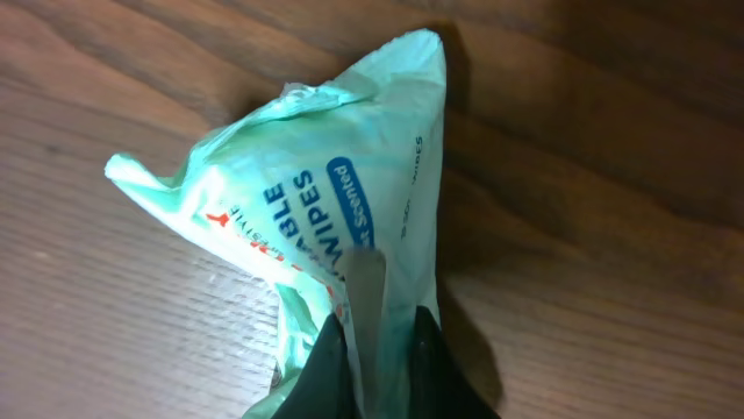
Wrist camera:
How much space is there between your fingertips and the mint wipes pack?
47 millimetres
